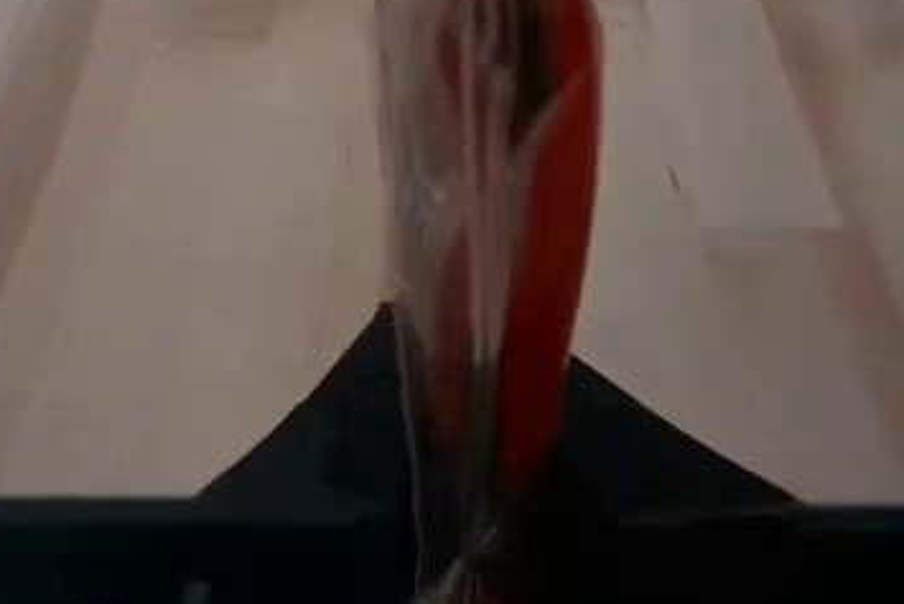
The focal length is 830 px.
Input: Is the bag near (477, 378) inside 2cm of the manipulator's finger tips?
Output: No.
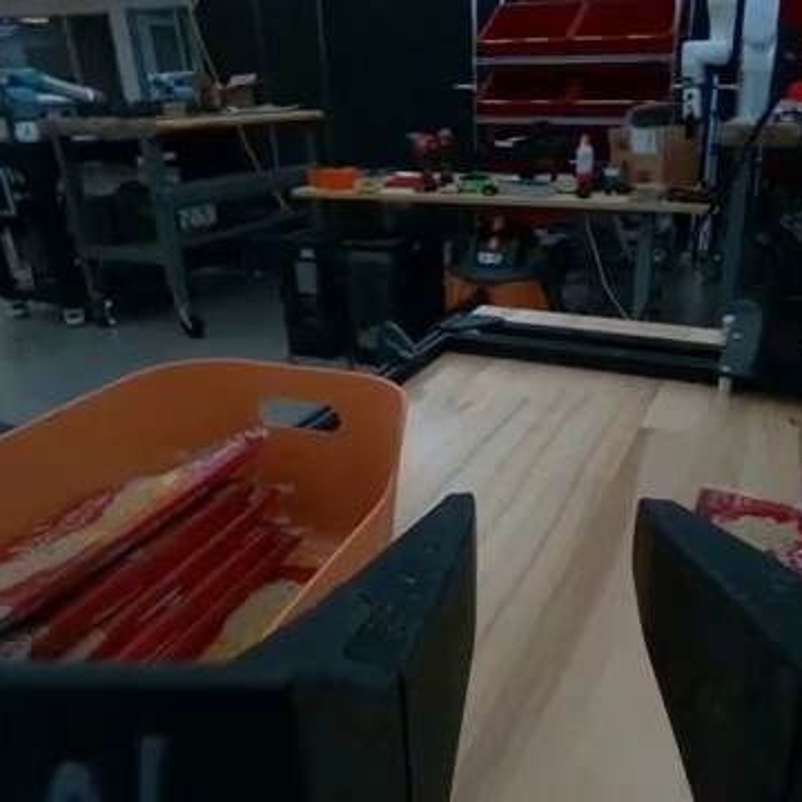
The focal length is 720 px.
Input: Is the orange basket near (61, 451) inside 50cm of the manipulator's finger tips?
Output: Yes.
